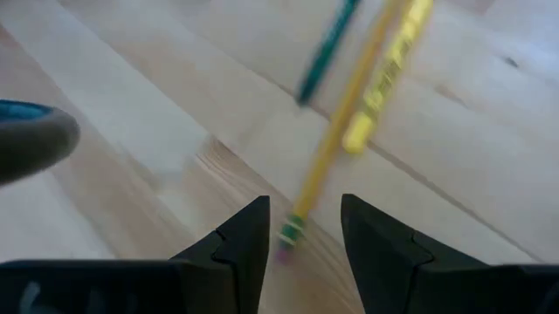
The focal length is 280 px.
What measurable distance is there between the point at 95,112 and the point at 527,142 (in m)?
0.233

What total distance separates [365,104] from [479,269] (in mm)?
110

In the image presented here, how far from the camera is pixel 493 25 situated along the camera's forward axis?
0.144 meters

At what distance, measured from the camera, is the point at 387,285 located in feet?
0.230

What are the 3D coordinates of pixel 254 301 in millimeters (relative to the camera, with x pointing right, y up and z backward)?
(-7, -39, -78)

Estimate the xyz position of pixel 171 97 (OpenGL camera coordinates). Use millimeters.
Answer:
(-66, 38, -170)

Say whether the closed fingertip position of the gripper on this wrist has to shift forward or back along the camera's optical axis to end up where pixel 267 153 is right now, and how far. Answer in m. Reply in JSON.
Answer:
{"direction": "forward", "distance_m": 0.035}

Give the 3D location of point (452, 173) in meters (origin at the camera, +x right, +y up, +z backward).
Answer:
(0.075, -0.006, -0.124)

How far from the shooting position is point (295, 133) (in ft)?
0.477

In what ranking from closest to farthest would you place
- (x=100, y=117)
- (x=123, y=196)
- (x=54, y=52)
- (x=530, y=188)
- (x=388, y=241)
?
(x=388, y=241) < (x=530, y=188) < (x=123, y=196) < (x=100, y=117) < (x=54, y=52)

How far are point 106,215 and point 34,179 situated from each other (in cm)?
6.1

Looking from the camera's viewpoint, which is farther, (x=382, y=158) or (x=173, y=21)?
(x=173, y=21)

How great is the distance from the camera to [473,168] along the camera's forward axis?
12.2cm

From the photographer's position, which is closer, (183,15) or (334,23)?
(334,23)

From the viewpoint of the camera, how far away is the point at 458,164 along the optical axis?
0.408 ft

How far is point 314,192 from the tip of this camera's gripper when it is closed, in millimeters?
24

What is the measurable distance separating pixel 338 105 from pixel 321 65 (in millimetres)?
27

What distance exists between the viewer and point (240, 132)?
0.499 ft

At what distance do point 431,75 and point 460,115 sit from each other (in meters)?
0.025

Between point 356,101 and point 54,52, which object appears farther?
point 54,52

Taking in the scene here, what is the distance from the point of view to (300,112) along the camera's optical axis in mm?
149

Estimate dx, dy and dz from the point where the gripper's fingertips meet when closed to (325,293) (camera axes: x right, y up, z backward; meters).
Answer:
(0.008, -0.037, -0.008)

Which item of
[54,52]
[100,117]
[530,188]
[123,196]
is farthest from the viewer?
[54,52]

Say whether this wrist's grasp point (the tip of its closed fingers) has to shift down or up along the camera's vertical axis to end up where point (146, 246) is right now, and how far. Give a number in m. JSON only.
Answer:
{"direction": "down", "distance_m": 0.024}

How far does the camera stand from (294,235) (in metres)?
0.127

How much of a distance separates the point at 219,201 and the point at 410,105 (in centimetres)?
10.5

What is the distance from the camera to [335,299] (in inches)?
4.57
